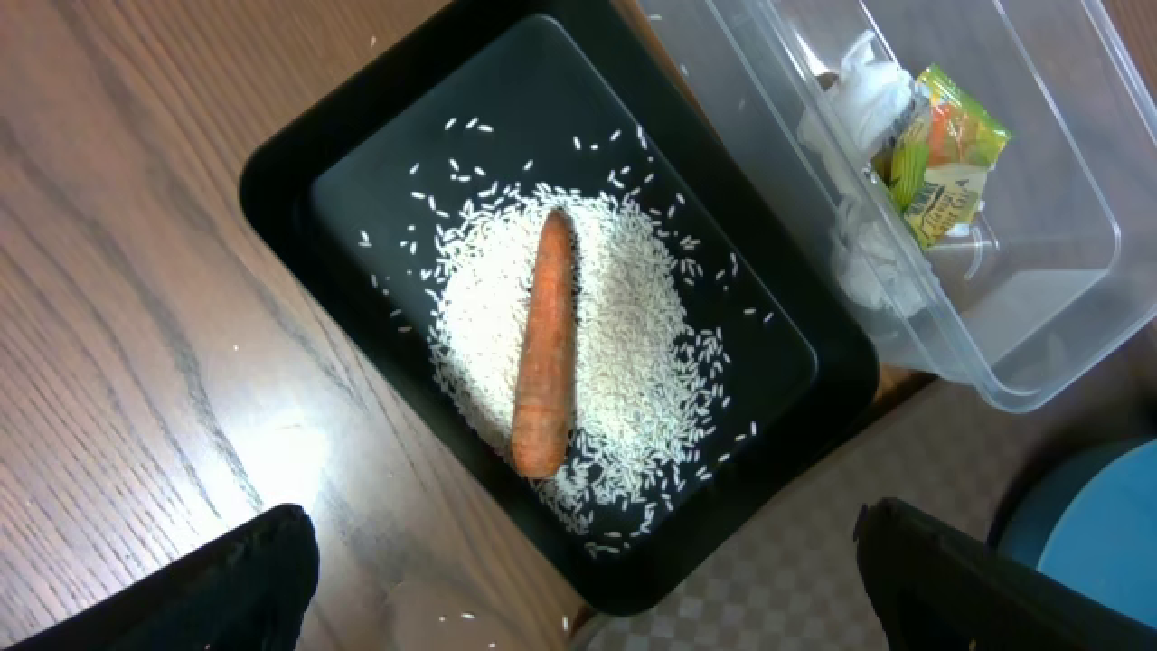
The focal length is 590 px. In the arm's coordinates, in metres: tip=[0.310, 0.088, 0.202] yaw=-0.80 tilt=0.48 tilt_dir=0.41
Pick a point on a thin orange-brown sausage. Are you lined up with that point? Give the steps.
Thin orange-brown sausage: pixel (541, 344)
Going straight down, the gripper lands at: (505, 388)
Gap right in the picture ≈ 0.016 m
Gap up in the picture ≈ 0.024 m
Picture right, in the arm's axes = (cos(yaw), sin(yaw)) = (cos(-0.80), sin(-0.80)) = (0.697, -0.717)
Picture up, in the arm's axes = (-sin(yaw), cos(yaw)) = (0.717, 0.697)
Move = gap right × picture right + gap up × picture up = 0.016 × (0.697, -0.717) + 0.024 × (0.717, 0.697) = (0.028, 0.005) m
New position = tip + move = (0.310, 0.088) + (0.028, 0.005) = (0.338, 0.093) m
Length of the move = √(0.028² + 0.005²) = 0.028 m
Lined up (within 0.02 m)? 0.028 ≥ 0.02, so no
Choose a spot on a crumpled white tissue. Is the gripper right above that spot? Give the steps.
Crumpled white tissue: pixel (868, 272)
Going straight down, the gripper lands at: (505, 388)
Gap right in the picture ≈ 0.167 m
Gap up in the picture ≈ 0.060 m
Picture right, in the arm's axes = (cos(yaw), sin(yaw)) = (cos(-0.80), sin(-0.80)) = (0.697, -0.717)
Picture up, in the arm's axes = (-sin(yaw), cos(yaw)) = (0.717, 0.697)
Move = gap right × picture right + gap up × picture up = 0.167 × (0.697, -0.717) + 0.060 × (0.717, 0.697) = (0.159, -0.078) m
New position = tip + move = (0.310, 0.088) + (0.159, -0.078) = (0.469, 0.010) m
Length of the move = √(0.159² + (-0.078)²) = 0.177 m
Lined up (within 0.02 m)? 0.177 ≥ 0.02, so no
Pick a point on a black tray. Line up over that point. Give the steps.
Black tray: pixel (290, 163)
Going straight down, the gripper lands at: (505, 388)
Gap right in the picture ≈ -0.098 m
Gap up in the picture ≈ 0.104 m
Picture right, in the arm's axes = (cos(yaw), sin(yaw)) = (cos(-0.80), sin(-0.80)) = (0.697, -0.717)
Picture up, in the arm's axes = (-sin(yaw), cos(yaw)) = (0.717, 0.697)
Move = gap right × picture right + gap up × picture up = -0.098 × (0.697, -0.717) + 0.104 × (0.717, 0.697) = (0.006, 0.143) m
New position = tip + move = (0.310, 0.088) + (0.006, 0.143) = (0.316, 0.231) m
Length of the move = √(0.006² + 0.143²) = 0.143 m
Lined up already (within 0.02 m)? 0.143 ≥ 0.02, so no
